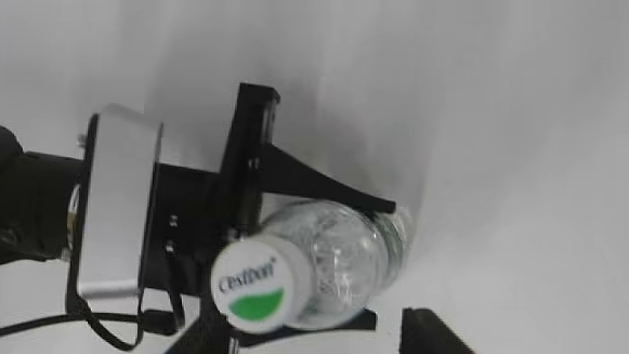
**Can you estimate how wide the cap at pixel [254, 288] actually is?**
The cap at pixel [254, 288]: about 1.5 in.

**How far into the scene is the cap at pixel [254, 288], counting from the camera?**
Roughly 6.8 in.

